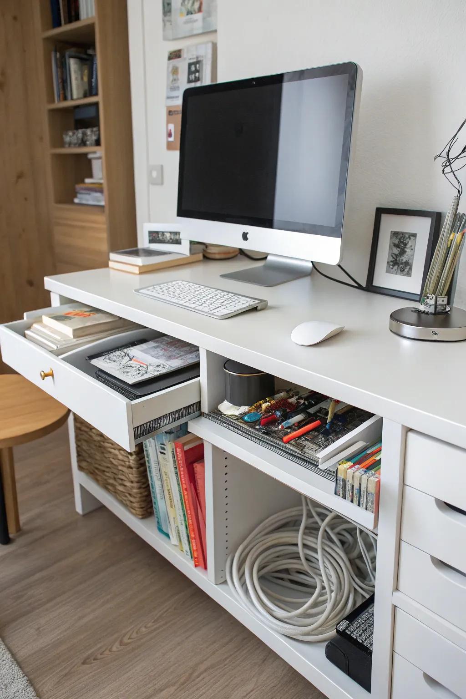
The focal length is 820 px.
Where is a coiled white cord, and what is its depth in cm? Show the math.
Position in the image: (303, 571)
Edge pixels: (232, 589), (376, 550)
Size in pixels = sqrt((376 - 232)**2 + (589 - 550)**2) = 149 px
True size ~ 33.2 cm
Distance = focal length * true size / size in pixels = 820 * 33.2 / 149 = 182.7 cm
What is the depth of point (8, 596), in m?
1.977
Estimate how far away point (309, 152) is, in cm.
177.1
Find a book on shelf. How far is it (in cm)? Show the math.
Position in the image: (178, 490)
Edge pixels: (167, 430), (195, 565)
Size in pixels = sqrt((195 - 167)**2 + (565 - 430)**2) = 138 px
True size ~ 30.9 cm
Distance = focal length * true size / size in pixels = 820 * 30.9 / 138 = 183.6 cm
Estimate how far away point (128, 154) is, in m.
2.725
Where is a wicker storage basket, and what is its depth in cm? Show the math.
Position in the image: (114, 468)
Edge pixels: (74, 416), (152, 514)
Size in pixels = sqrt((152 - 74)**2 + (514 - 416)**2) = 125 px
True size ~ 31.5 cm
Distance = focal length * true size / size in pixels = 820 * 31.5 / 125 = 206.6 cm
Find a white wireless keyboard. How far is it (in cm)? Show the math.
Position in the image: (202, 299)
Edge pixels: (134, 289), (265, 307)
Size in pixels = sqrt((265 - 134)**2 + (307 - 289)**2) = 132 px
True size ~ 28.4 cm
Distance = focal length * true size / size in pixels = 820 * 28.4 / 132 = 176.4 cm
